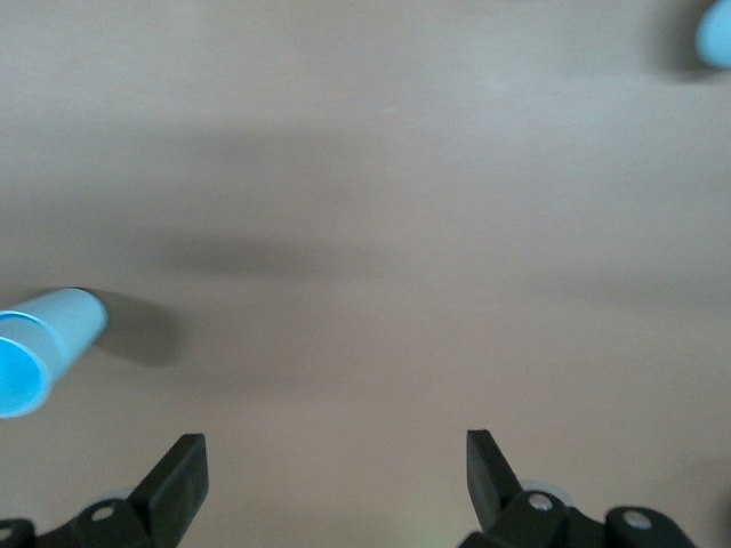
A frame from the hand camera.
- the light-blue cup seen at (49, 330) sideways correction: left: 267 millimeters
- remaining TCP advance to the light-blue cup seen at (49, 330): 223 millimeters
